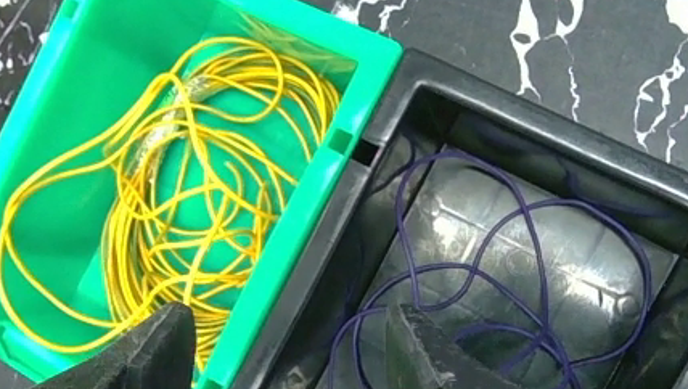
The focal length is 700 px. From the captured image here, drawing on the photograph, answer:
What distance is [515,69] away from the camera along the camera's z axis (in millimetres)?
287

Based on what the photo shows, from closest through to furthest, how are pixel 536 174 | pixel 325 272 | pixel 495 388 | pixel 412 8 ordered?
pixel 495 388 → pixel 325 272 → pixel 536 174 → pixel 412 8

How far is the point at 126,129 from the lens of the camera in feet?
0.84

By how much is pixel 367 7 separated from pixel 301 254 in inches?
5.35

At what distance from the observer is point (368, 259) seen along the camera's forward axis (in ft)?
0.87

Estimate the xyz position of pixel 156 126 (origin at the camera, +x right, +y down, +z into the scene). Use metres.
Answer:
(-0.078, -0.028, 0.291)

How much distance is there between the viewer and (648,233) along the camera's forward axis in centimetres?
25.2

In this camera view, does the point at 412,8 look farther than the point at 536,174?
Yes

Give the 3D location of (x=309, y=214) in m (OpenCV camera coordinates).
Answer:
(-0.011, 0.006, 0.216)

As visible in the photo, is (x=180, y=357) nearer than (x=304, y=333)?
Yes

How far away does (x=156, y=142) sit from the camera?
0.30 m

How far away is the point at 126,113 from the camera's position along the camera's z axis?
0.932 ft

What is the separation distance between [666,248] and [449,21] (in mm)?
124

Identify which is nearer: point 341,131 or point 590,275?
point 341,131

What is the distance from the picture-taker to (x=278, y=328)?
21.4 cm

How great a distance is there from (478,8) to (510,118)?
0.10 m

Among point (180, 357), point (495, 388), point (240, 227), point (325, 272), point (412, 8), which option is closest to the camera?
point (495, 388)

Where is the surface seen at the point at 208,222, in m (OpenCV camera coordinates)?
(-0.060, 0.013, 0.303)

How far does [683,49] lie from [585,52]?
0.04 meters

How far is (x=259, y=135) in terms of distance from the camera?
0.991ft

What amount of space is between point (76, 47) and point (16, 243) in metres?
0.08

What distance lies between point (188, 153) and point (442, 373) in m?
0.23

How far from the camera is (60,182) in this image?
0.887 ft
